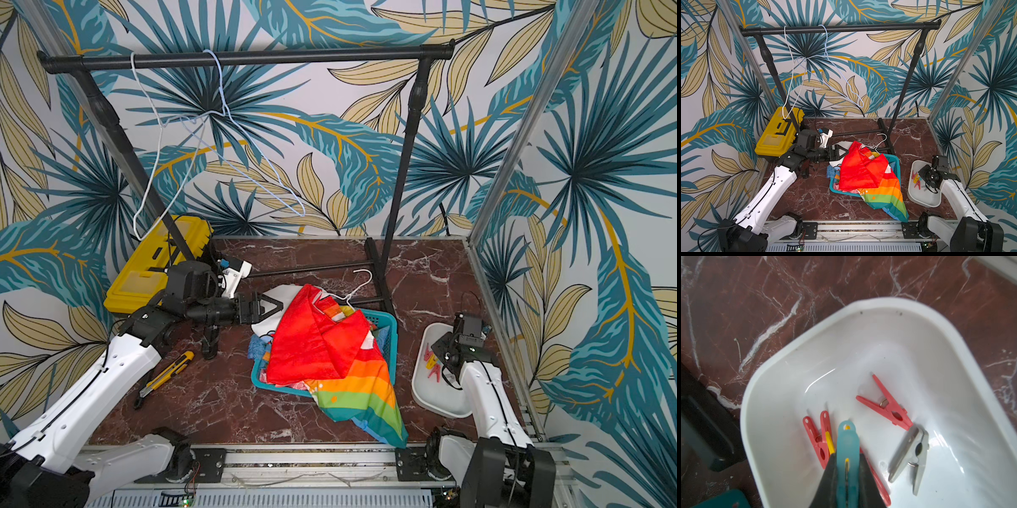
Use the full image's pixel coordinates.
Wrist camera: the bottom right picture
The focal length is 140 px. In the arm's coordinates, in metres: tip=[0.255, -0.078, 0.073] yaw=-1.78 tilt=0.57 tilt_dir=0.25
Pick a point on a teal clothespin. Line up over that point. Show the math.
Teal clothespin: pixel (848, 445)
Spot straight below the gripper: (847, 460)
Error right in the picture: about 0.005 m
Error up in the picture: about 0.016 m
Picture right, in the arm's axes = (cos(yaw), sin(yaw)) = (cos(-1.78), sin(-1.78)) = (-0.208, -0.978)
Picture up, in the arm's axes = (-sin(yaw), cos(yaw)) = (0.978, -0.208)
Move = error right * picture right + error up * picture up = 0.005 * (-0.208, -0.978) + 0.016 * (0.978, -0.208) = (0.015, -0.008) m
New position = tip + move = (0.255, -0.078) + (0.015, -0.008) = (0.270, -0.086) m
Distance to move = sqrt(0.015^2 + (-0.008)^2) = 0.017 m
Lined up to begin with (within 0.02 m)? 0.017 < 0.02, so yes
